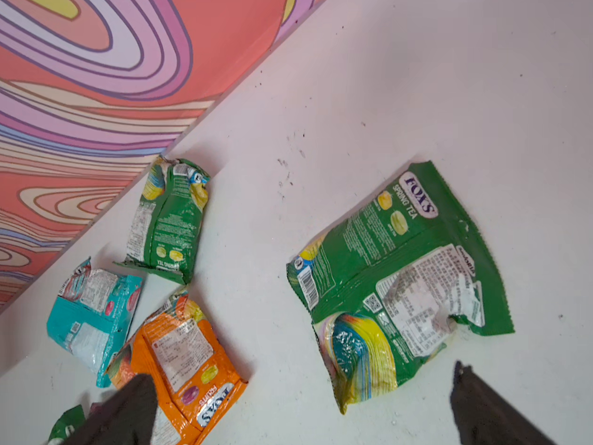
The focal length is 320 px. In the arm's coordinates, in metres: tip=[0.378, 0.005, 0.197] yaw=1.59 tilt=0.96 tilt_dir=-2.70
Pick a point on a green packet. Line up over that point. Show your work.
Green packet: at (400, 272)
Spot straight below the gripper: (419, 365)
Gap right in the picture ≈ -0.003 m
Gap up in the picture ≈ 0.060 m
Picture right, in the arm's axes = (cos(yaw), sin(yaw)) = (cos(1.59), sin(1.59)) = (-0.019, 1.000)
Picture up, in the arm's axes = (-sin(yaw), cos(yaw)) = (-1.000, -0.019)
Move = gap right × picture right + gap up × picture up = -0.003 × (-0.019, 1.000) + 0.060 × (-1.000, -0.019) = (-0.060, -0.004) m
Target = tip + move = (0.378, 0.005) + (-0.060, -0.004) = (0.318, 0.001) m
Distance to move = √((-0.060)² + (-0.004)²) = 0.060 m
Lined up before the move (within 0.02 m)? 0.060 ≥ 0.02, so no
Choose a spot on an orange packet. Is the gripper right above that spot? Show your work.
Orange packet: at (176, 350)
Spot straight below the gripper: (419, 365)
Gap right in the picture ≈ -0.246 m
Gap up in the picture ≈ 0.007 m
Picture right, in the arm's axes = (cos(yaw), sin(yaw)) = (cos(1.59), sin(1.59)) = (-0.019, 1.000)
Picture up, in the arm's axes = (-sin(yaw), cos(yaw)) = (-1.000, -0.019)
Move = gap right × picture right + gap up × picture up = -0.246 × (-0.019, 1.000) + 0.007 × (-1.000, -0.019) = (-0.002, -0.246) m
Target = tip + move = (0.378, 0.005) + (-0.002, -0.246) = (0.376, -0.241) m
Distance to move = √((-0.002)² + (-0.246)²) = 0.246 m
Lined up (within 0.02 m)? 0.246 ≥ 0.02, so no
